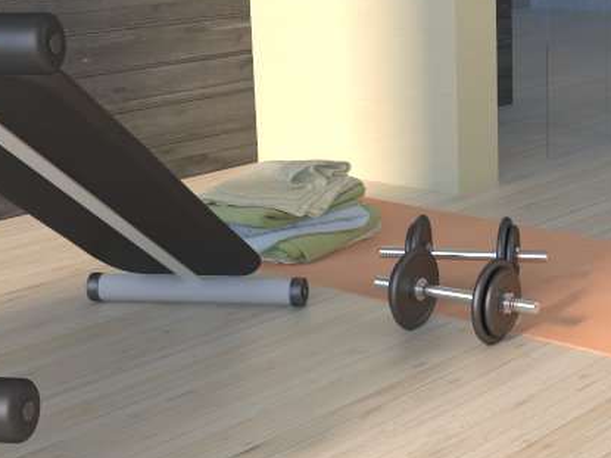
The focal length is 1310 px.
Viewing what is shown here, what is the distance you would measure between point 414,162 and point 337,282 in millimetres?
1002

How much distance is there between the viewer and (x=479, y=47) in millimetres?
3871

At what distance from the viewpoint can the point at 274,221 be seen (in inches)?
128

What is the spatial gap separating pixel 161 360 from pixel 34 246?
1.02m

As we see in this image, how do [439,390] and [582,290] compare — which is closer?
[439,390]

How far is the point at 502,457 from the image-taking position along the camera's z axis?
2.11 metres

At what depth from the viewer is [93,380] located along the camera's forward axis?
8.41 feet

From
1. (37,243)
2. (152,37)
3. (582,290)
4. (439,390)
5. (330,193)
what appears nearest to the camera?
(439,390)

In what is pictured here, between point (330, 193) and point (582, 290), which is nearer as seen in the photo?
point (582, 290)

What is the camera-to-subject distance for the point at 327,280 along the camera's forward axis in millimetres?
3108

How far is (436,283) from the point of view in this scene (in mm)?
2787

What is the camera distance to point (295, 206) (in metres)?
3.24

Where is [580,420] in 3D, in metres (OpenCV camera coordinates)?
(0.47, 0.33, 2.23)

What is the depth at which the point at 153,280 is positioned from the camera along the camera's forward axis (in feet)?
9.79

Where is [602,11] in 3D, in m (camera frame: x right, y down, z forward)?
(1.01, -0.75, 4.36)

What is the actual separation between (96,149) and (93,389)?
1.88ft

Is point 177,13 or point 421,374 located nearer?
point 421,374

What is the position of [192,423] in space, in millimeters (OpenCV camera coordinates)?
(-193, 336, 2329)

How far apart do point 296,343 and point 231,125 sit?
71.7 inches

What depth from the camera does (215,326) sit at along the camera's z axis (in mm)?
2836

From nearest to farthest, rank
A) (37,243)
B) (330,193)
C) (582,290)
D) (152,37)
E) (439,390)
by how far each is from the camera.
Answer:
(439,390), (582,290), (330,193), (37,243), (152,37)

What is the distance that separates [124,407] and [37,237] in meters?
1.32

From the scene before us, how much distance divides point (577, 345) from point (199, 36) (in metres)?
2.08
